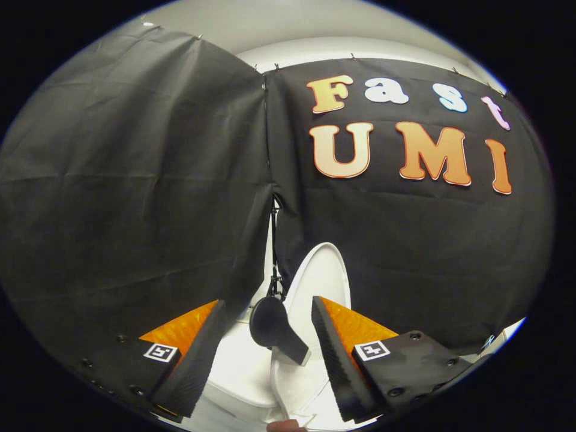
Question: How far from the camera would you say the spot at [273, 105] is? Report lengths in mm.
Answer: 984 millimeters.

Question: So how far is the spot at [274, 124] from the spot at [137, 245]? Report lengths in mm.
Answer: 1003 millimeters.

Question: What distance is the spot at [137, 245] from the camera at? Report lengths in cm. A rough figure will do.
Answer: 55 centimeters.

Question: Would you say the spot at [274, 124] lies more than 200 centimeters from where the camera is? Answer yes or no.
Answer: No.

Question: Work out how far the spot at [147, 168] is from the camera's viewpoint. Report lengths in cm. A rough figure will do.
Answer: 54 centimeters.

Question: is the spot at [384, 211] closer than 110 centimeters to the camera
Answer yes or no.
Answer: Yes.

